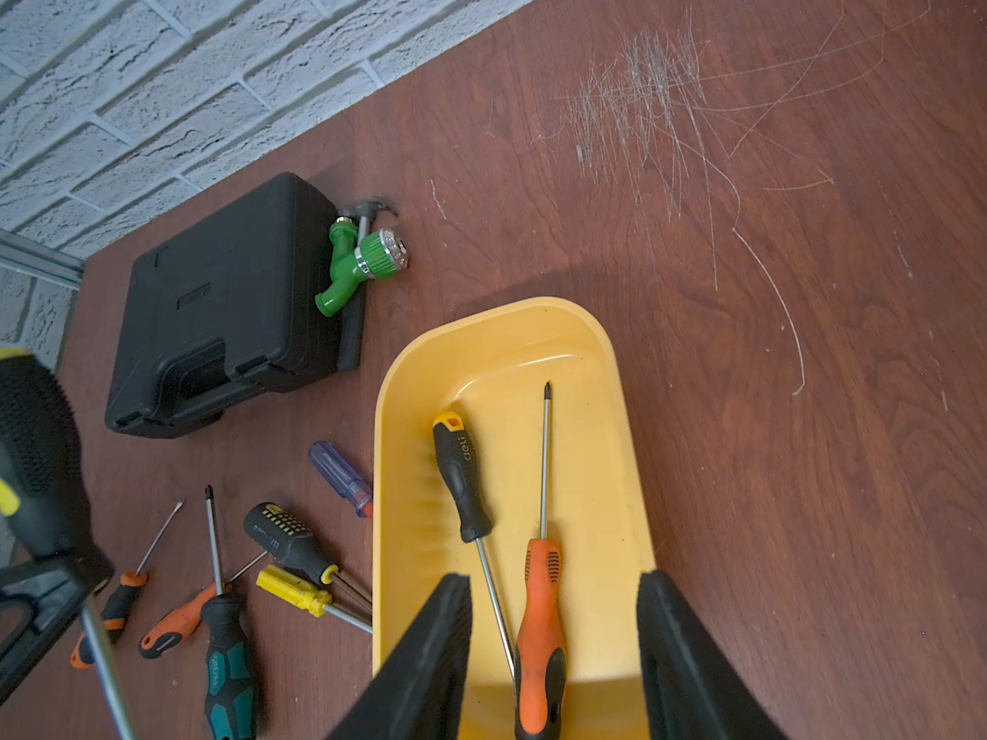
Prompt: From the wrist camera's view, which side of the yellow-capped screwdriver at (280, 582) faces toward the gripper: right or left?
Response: right

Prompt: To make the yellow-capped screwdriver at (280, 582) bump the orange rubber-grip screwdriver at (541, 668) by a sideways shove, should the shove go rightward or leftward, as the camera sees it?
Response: rightward

